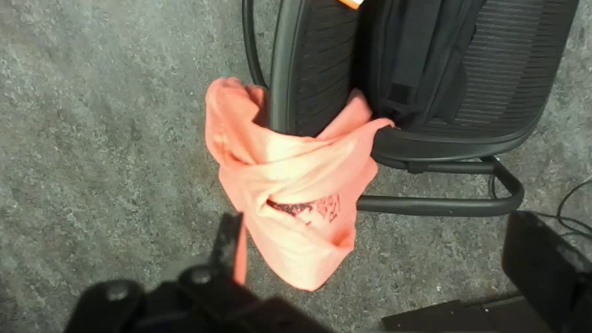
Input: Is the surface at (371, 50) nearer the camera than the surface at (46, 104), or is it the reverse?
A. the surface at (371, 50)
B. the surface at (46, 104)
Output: A
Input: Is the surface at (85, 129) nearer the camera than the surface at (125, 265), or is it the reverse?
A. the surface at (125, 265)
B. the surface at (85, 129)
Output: B
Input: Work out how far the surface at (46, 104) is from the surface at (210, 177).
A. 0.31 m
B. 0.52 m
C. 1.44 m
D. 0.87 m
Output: B
